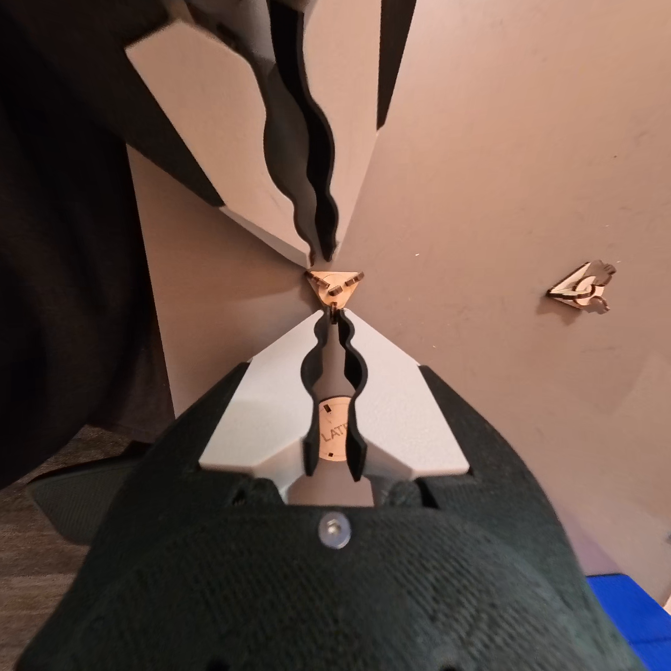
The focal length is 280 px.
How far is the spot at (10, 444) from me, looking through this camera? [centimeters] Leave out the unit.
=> 16.7
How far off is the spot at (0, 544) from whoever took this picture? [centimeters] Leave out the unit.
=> 109.7
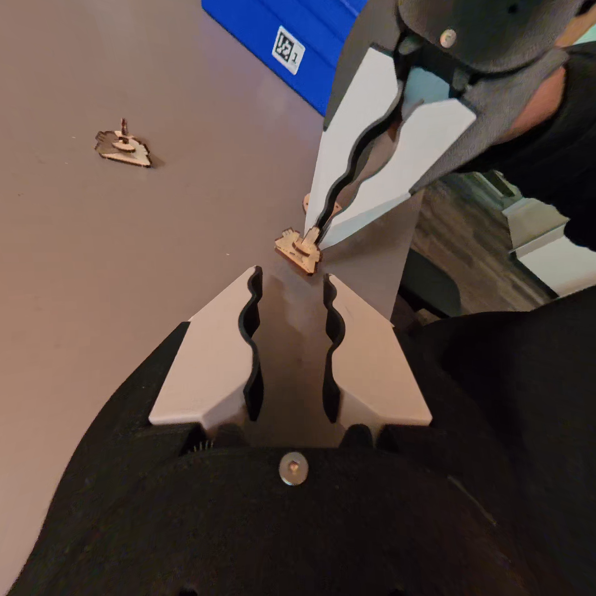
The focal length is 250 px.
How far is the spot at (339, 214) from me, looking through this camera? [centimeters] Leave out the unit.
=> 14.7
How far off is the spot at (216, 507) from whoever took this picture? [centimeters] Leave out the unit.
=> 4.5
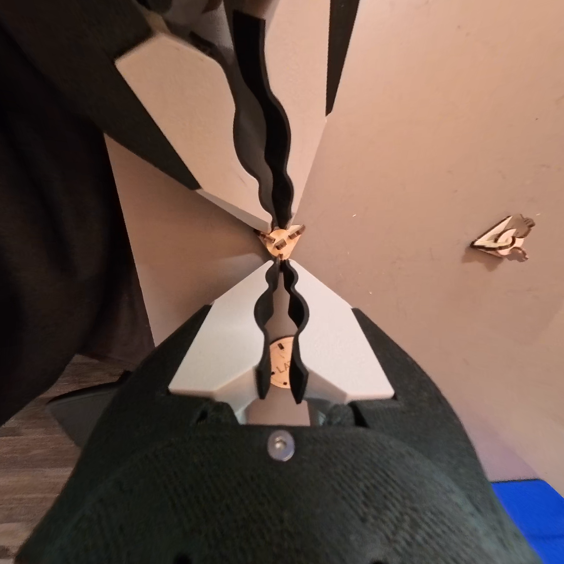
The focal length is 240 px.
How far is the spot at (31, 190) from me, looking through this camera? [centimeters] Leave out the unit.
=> 13.2
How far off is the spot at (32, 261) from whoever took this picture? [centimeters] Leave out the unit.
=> 14.2
